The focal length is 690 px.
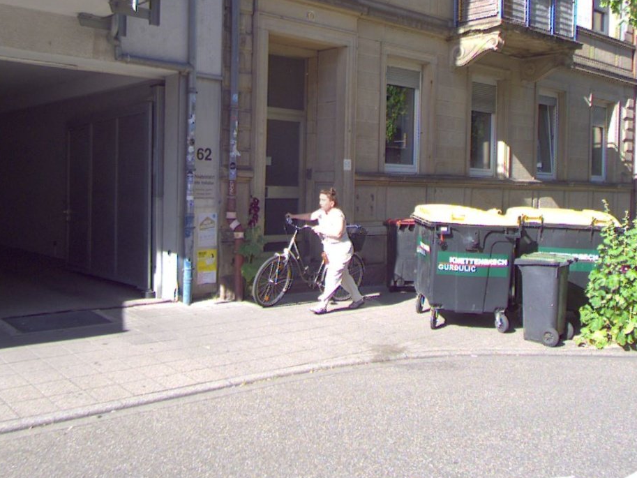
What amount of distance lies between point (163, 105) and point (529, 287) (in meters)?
4.83

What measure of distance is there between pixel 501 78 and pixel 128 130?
7.49 meters

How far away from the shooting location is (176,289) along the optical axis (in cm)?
854

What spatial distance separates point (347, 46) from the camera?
1023cm

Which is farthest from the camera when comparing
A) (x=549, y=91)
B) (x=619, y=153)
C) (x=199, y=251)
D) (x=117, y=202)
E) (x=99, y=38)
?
(x=619, y=153)

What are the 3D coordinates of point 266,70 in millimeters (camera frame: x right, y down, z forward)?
(-789, -2416, 10150)

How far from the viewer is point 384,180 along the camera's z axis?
36.1ft

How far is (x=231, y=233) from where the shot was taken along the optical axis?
8.98 m

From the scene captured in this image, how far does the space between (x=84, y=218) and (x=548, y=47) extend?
29.3 ft

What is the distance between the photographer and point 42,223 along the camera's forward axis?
39.7 ft

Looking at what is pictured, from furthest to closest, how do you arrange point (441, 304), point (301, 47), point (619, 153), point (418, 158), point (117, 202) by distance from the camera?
1. point (619, 153)
2. point (418, 158)
3. point (301, 47)
4. point (117, 202)
5. point (441, 304)

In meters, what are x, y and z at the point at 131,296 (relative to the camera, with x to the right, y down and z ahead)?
(-2.39, 0.70, 8.72)

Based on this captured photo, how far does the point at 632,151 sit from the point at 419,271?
10.3 m

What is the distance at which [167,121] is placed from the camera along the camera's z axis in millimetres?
8621

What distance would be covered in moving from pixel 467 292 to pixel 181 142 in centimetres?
379

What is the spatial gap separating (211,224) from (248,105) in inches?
62.7

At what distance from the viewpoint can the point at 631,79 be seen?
16.6 metres

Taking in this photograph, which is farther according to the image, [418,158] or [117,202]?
[418,158]

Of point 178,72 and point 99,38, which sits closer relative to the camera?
point 99,38

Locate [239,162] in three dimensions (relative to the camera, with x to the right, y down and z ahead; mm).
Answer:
(-1046, -975, 9032)

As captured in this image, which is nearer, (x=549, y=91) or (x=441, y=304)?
(x=441, y=304)

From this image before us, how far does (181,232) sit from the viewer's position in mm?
8519

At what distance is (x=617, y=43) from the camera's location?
16187 millimetres
